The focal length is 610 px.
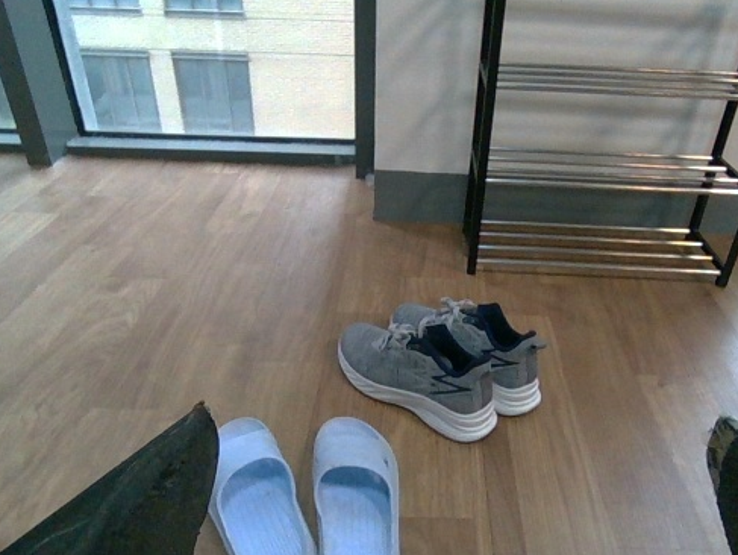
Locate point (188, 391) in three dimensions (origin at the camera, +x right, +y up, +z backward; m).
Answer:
(-0.259, -0.165, -0.880)

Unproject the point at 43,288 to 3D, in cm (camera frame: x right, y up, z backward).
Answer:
(-61.3, -2.2, -117.2)

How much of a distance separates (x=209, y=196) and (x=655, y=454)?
46.67 inches

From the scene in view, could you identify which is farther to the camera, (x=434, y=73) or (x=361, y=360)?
(x=434, y=73)

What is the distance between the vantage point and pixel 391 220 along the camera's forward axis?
1362mm

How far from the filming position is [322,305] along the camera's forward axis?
1077 millimetres

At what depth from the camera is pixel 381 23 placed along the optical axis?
1145mm

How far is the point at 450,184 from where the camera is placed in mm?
1299

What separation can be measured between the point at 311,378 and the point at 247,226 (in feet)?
1.913

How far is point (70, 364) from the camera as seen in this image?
95.4 cm

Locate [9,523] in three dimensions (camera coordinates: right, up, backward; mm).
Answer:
(-401, -275, -684)

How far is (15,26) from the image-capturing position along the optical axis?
1609mm

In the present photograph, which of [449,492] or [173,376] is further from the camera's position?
[173,376]

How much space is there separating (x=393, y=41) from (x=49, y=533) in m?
1.190

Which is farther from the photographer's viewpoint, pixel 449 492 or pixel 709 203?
pixel 709 203

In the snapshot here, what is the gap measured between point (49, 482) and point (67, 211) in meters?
0.912

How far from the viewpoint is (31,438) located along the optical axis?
80.7 cm

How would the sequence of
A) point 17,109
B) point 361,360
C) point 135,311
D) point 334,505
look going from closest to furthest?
point 334,505 → point 361,360 → point 135,311 → point 17,109

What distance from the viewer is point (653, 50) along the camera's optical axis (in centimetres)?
109.3

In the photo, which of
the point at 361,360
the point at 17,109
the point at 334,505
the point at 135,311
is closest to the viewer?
the point at 334,505

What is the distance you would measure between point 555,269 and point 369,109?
0.646 metres

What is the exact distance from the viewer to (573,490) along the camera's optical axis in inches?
27.53

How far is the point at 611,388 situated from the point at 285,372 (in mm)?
481
